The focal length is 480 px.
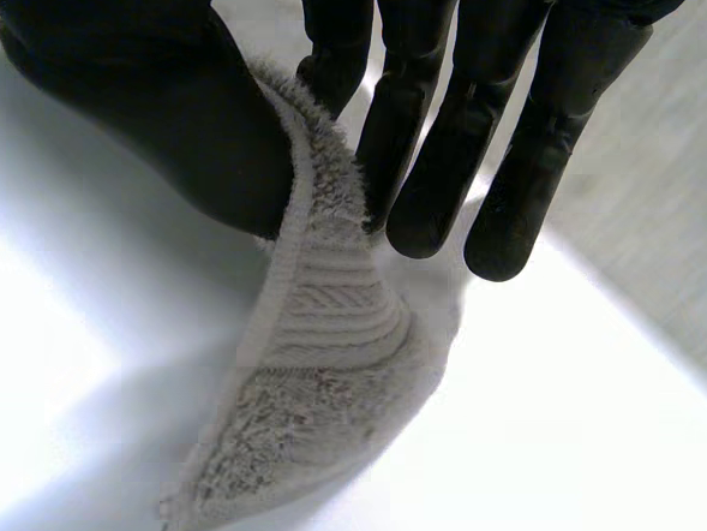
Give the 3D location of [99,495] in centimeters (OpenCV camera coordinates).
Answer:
(-9.5, 8.6, 17.4)

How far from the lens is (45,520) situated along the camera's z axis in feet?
0.53

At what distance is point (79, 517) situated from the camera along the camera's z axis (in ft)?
0.55

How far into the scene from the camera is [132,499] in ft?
0.58

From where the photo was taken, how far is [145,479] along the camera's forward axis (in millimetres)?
184

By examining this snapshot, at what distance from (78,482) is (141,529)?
0.03m

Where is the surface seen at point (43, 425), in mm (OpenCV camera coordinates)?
(-119, 62, 178)

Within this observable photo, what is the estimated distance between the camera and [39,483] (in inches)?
6.57

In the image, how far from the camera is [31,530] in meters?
0.16

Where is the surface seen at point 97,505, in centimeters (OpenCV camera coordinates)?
(-9.4, 8.9, 17.2)

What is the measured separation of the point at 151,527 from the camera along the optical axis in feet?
0.58

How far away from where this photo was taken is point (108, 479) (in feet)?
0.58

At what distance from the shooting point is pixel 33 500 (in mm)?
163
